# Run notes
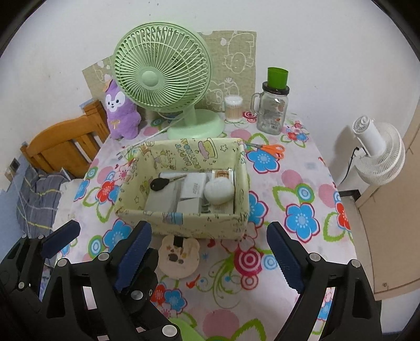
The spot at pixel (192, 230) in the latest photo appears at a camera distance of twenty-three centimetres.
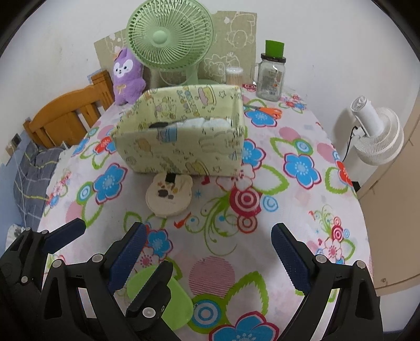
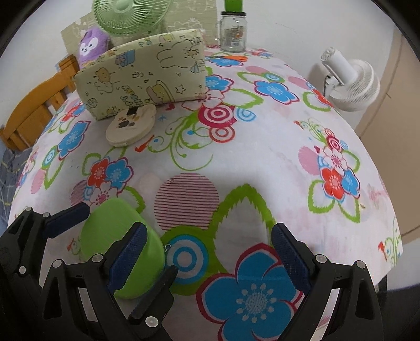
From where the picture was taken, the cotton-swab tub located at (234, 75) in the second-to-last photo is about forty-two centimetres away.
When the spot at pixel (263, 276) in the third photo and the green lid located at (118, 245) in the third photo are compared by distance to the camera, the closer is the green lid located at (118, 245) in the third photo.
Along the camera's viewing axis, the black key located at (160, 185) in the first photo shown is thirty-one centimetres out.
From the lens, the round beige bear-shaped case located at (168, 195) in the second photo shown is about twenty-four centimetres away.
